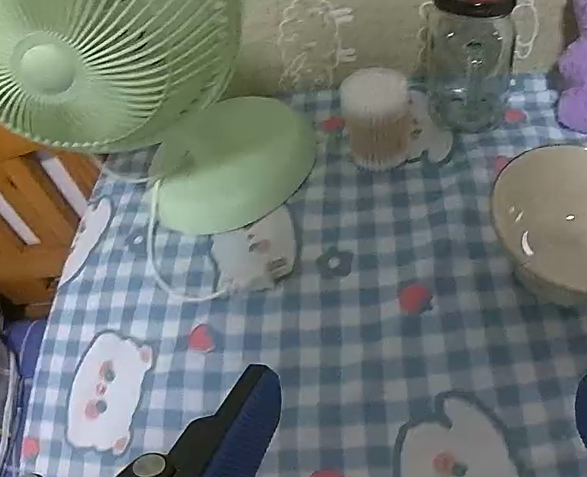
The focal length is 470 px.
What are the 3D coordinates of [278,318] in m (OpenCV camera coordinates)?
(-0.012, 0.058, 0.341)

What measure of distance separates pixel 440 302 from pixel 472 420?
0.088m

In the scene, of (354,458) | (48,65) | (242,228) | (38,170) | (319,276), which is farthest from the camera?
(38,170)

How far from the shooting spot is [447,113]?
40.1cm

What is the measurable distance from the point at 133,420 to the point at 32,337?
60.7 centimetres

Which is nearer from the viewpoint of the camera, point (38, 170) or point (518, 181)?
point (518, 181)

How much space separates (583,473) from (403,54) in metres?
0.417

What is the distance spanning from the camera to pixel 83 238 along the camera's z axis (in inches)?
17.42

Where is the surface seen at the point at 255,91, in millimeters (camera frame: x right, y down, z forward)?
(-48, -162, 506)

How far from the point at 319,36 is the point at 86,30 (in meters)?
0.289

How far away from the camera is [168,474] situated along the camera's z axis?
0.081 metres

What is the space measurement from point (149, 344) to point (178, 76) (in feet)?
0.665

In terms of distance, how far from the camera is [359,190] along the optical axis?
39.8 cm

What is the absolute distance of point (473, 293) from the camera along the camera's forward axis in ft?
1.028

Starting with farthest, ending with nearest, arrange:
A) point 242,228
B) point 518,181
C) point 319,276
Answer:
1. point 242,228
2. point 319,276
3. point 518,181

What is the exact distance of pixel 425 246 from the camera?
343 mm

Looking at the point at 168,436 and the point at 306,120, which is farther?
the point at 306,120

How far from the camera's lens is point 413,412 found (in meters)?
0.275

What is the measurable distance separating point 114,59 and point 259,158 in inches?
8.08

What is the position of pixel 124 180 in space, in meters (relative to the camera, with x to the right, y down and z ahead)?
(-0.186, -0.061, 0.482)

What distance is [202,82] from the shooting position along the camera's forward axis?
0.273 meters

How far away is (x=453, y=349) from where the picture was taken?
11.51 inches

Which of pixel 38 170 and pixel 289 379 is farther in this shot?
pixel 38 170
